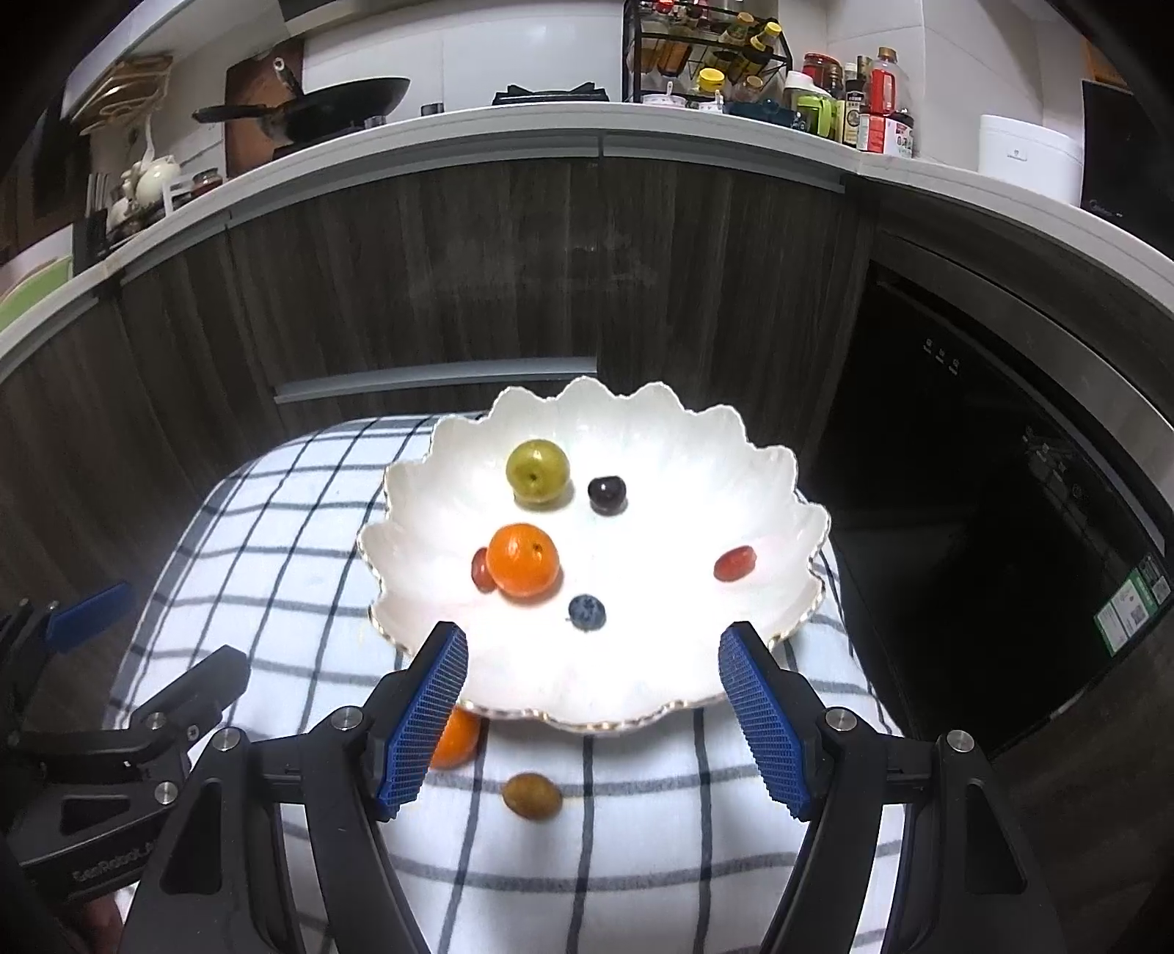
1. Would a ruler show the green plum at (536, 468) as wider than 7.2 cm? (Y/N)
N
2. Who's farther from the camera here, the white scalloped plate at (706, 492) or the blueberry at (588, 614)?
white scalloped plate
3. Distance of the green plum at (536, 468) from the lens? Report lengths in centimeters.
32.6
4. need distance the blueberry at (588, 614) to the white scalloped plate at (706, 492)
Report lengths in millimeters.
139
